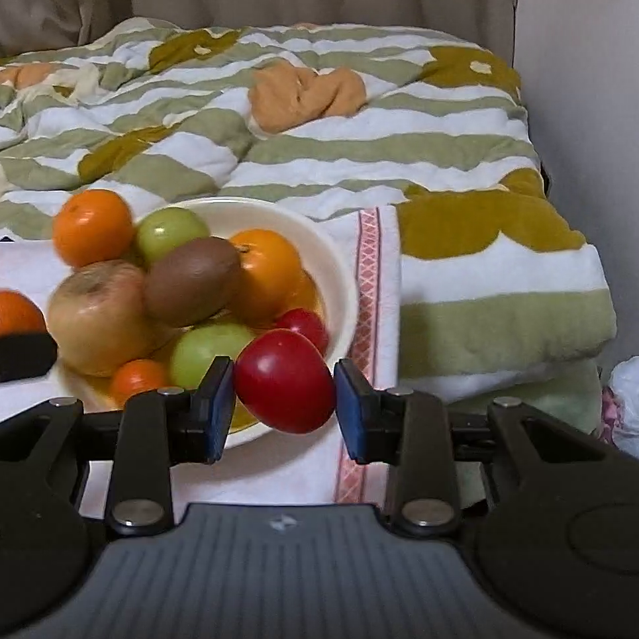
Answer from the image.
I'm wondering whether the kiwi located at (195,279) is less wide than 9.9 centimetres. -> yes
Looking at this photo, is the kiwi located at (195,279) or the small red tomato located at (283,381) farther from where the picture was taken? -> the kiwi
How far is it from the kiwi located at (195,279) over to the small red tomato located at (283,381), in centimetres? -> 13.6 centimetres
